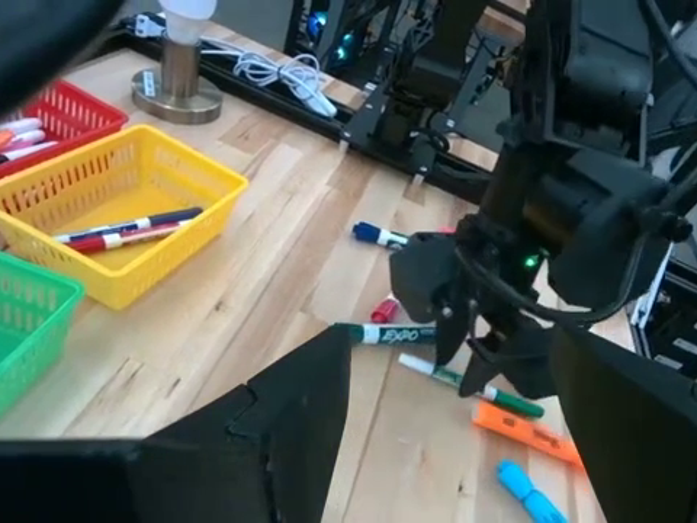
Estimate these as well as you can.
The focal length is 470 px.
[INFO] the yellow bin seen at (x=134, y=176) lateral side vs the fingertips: left
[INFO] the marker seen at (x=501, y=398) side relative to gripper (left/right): right
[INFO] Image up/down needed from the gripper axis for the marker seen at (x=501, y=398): down
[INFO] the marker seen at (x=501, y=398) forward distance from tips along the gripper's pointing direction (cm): 24
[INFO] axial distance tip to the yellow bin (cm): 33
